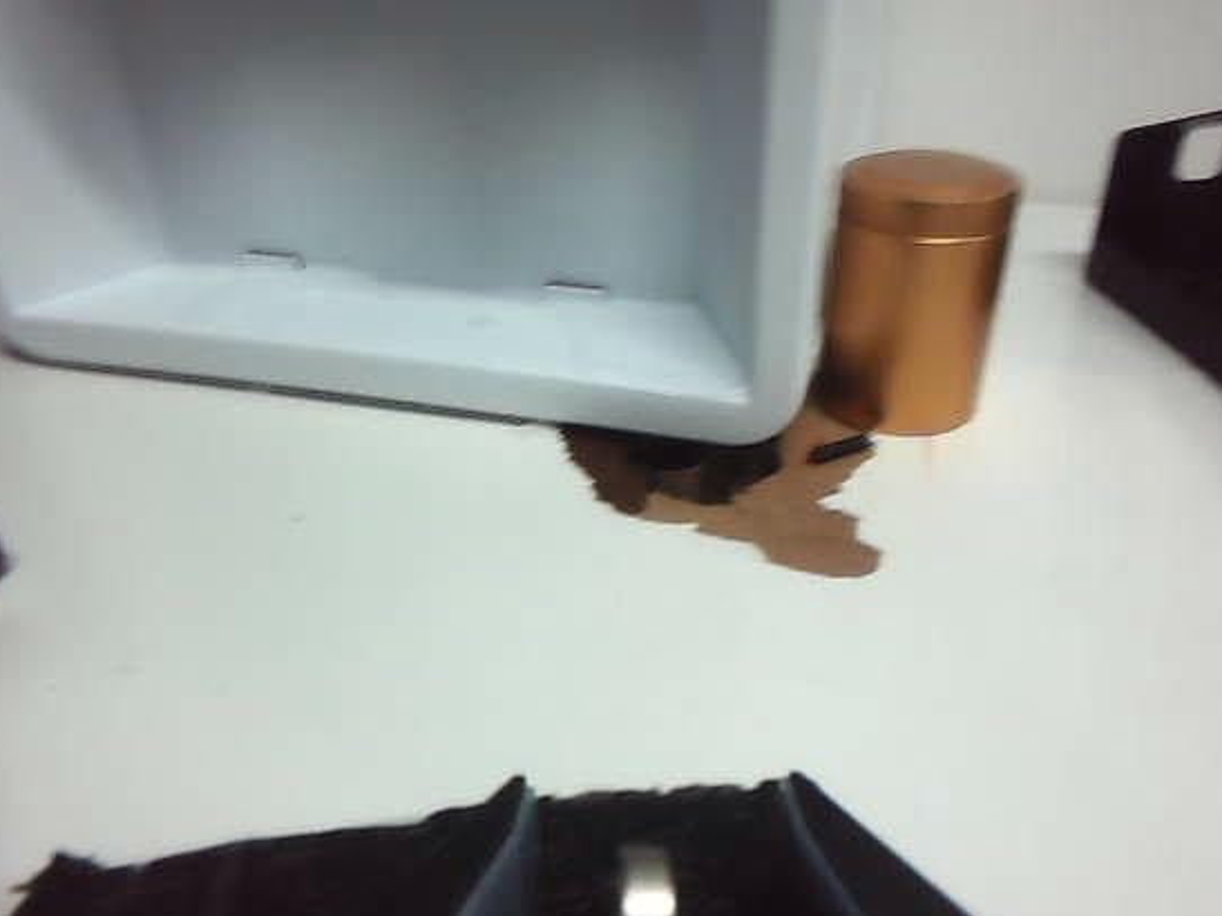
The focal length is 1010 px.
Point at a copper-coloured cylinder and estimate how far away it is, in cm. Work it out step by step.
Position in the image: (923, 229)
Opposite edges: (897, 431), (935, 152)
Size in pixels = √((935 - 897)² + (431 - 152)²) = 282 px
Physical size ≈ 7.4 cm
Depth = focal length · physical size / size in pixels = 1010 · 7.4 / 282 = 26.5 cm
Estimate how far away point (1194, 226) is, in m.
0.309
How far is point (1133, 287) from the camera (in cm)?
33.4
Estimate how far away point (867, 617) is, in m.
0.218
